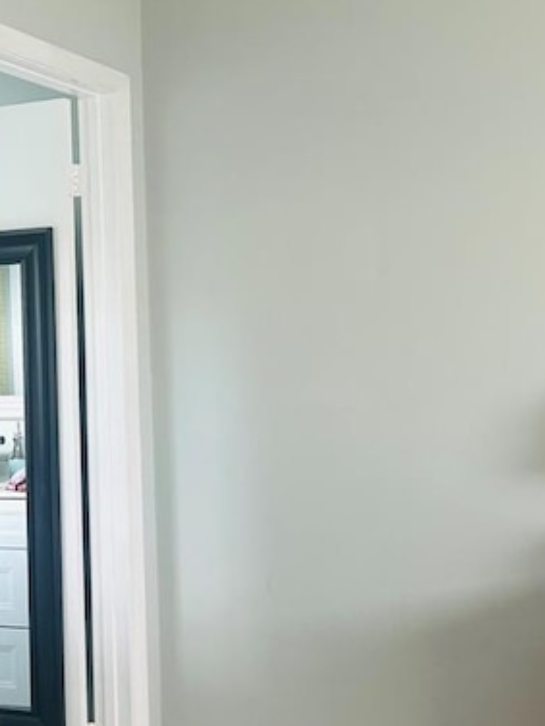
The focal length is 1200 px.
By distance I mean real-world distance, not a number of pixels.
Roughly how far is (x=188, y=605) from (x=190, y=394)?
59cm

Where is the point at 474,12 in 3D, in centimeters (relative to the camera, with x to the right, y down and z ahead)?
(51, -90, 308)

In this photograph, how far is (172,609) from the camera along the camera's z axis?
3.45 meters

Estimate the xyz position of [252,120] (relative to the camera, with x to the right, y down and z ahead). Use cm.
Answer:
(-6, -68, 333)

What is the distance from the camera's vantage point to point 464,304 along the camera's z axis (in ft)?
10.2

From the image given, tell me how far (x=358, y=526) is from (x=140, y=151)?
1.22 m

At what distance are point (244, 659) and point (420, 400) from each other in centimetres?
87

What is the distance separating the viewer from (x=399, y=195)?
3170 millimetres

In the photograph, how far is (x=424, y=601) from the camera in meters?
3.16

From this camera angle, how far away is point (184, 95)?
3.41 meters

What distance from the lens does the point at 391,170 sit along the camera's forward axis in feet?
10.4

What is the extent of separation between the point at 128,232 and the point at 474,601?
134 centimetres

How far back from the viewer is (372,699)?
322 cm

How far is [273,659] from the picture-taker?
3.33 m

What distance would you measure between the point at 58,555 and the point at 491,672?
1183 millimetres

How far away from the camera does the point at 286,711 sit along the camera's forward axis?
331 centimetres

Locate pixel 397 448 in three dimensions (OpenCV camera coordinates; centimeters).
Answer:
(32, 22, 319)

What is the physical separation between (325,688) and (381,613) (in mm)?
261
